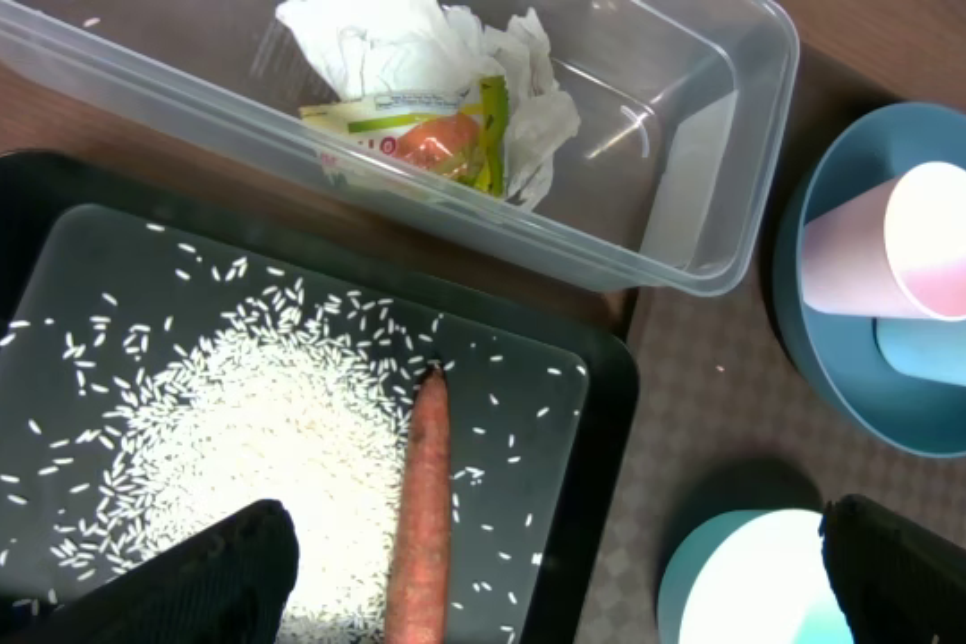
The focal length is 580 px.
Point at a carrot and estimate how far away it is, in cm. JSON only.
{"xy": [417, 587], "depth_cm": 25.0}
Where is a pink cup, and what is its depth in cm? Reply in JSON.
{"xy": [934, 233], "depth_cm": 29.9}
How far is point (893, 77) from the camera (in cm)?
39.2
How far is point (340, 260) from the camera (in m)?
0.264
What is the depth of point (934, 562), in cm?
7.0
